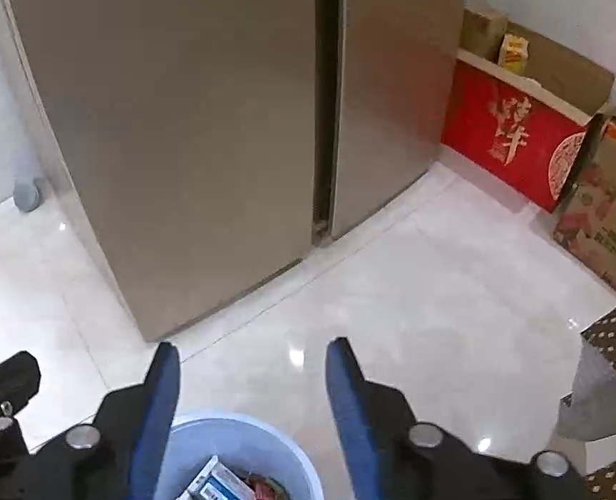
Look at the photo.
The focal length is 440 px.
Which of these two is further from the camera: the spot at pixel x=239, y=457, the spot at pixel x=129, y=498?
My answer is the spot at pixel x=239, y=457.

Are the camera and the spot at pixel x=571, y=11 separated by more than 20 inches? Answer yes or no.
Yes

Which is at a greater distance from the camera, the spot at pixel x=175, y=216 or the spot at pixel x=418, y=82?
Probably the spot at pixel x=418, y=82.

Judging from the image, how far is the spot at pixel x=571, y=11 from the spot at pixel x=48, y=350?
The distance is about 61.8 inches.

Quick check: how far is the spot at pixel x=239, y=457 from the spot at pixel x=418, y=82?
I'd say 31.4 inches.

